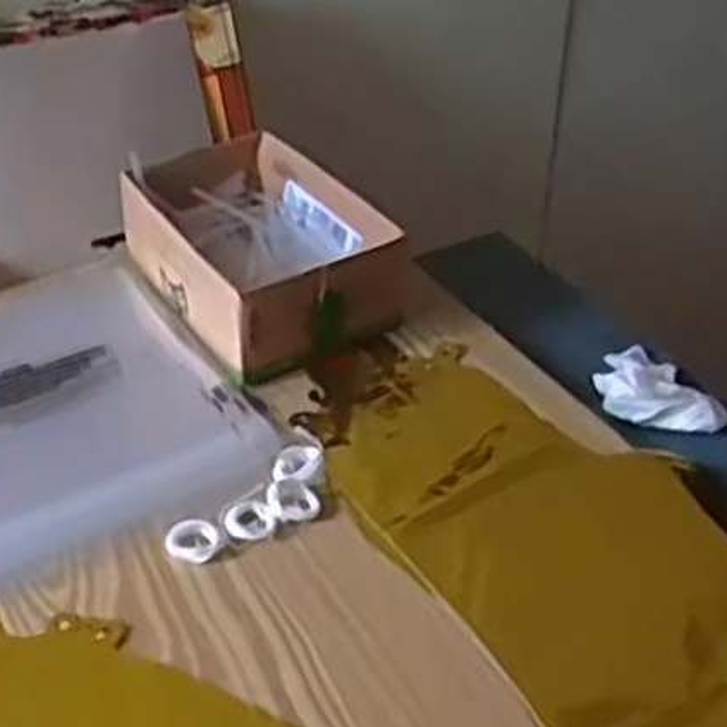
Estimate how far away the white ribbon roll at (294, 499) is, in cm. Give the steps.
Edges: (266, 502), (321, 502)
True span ≈ 2.9 cm
Span in pixels = 321 − 266 = 55 px
Focal length ≈ 1110 px
Distance = focal length × true span ÷ span in pixels = 1110 × 2.9 ÷ 55 = 58.5 cm
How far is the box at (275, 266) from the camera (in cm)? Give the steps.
Edges: (158, 293), (368, 201)
True span ≈ 15.6 cm
Span in pixels = √((368 − 158)² + (293 − 201)²) = 229 px
Distance = focal length × true span ÷ span in pixels = 1110 × 15.6 ÷ 229 = 75.6 cm
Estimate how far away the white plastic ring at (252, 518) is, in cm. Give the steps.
Edges: (222, 521), (276, 521)
True span ≈ 2.8 cm
Span in pixels = 276 − 222 = 54 px
Distance = focal length × true span ÷ span in pixels = 1110 × 2.8 ÷ 54 = 57.6 cm
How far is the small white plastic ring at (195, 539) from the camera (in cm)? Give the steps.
Edges: (164, 541), (226, 541)
True span ≈ 3.2 cm
Span in pixels = 226 − 164 = 62 px
Distance = focal length × true span ÷ span in pixels = 1110 × 3.2 ÷ 62 = 57.3 cm
